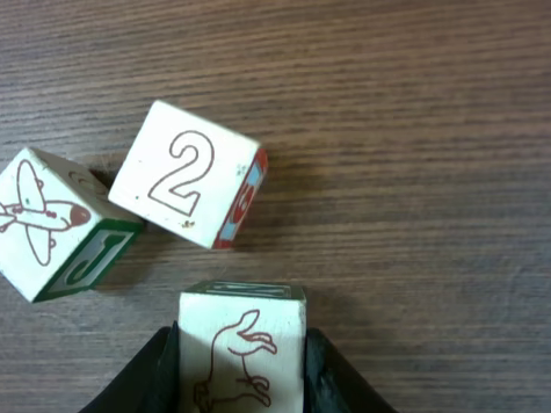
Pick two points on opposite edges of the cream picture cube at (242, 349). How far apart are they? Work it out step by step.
Real size ≈ 2.8 cm
Opposite edges: (180, 349), (303, 349)
Size in pixels = 303 − 180 = 123 px
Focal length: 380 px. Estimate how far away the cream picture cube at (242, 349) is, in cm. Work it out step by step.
Distance = focal length × real size / size in pixels = 380 × 2.8 / 123 = 8.7 cm
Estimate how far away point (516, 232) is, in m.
0.110
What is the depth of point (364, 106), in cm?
11.9
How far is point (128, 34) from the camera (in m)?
0.133
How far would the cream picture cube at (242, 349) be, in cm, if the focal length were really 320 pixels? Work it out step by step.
Distance = focal length × real size / size in pixels = 320 × 2.8 / 123 = 7.3 cm
